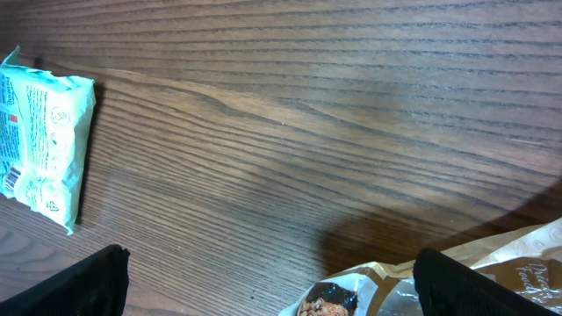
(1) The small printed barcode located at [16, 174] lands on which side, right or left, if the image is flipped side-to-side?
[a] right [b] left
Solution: [a]
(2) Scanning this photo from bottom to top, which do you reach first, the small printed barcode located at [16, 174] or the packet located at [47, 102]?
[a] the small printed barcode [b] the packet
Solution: [a]
